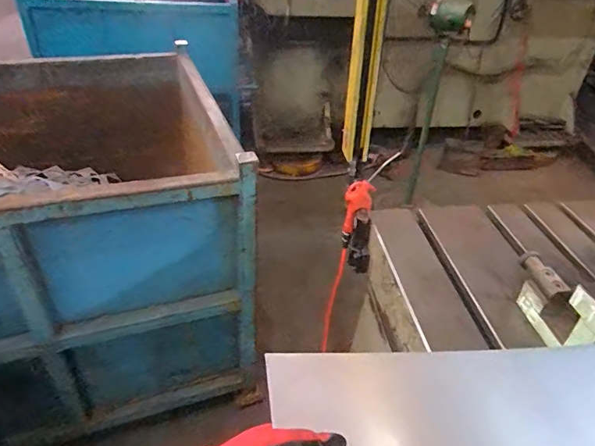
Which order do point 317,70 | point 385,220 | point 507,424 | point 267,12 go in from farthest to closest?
point 317,70
point 267,12
point 385,220
point 507,424

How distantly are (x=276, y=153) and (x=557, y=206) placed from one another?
65.21 inches

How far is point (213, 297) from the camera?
1291mm

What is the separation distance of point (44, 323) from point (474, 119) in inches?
98.72

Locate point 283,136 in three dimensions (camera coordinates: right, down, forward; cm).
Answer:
(-7.9, -49.7, 252.5)

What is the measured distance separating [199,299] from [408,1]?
164.7 centimetres

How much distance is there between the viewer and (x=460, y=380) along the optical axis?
0.445 m

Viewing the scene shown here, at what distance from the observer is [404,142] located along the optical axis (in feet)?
8.807

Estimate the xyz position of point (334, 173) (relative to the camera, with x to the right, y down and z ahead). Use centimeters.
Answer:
(22.4, -30.2, 266.5)

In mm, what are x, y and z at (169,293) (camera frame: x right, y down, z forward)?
(-354, 195, 1222)

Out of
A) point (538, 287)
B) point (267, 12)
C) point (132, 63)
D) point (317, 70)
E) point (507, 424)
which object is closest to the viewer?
point (507, 424)

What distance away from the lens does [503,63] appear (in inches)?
99.38

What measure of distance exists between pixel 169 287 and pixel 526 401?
95.8cm

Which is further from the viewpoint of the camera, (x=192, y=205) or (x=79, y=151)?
(x=79, y=151)

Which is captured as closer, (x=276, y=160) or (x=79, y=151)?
(x=79, y=151)

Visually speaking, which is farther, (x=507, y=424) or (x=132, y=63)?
(x=132, y=63)

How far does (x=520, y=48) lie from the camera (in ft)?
8.119

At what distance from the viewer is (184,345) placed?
134.2 cm

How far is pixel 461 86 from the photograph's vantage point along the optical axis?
2436 mm

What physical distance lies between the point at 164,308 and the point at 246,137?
1371 millimetres

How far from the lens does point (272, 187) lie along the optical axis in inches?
101.98

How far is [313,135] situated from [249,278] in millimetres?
1486

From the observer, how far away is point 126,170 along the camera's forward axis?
5.583 feet
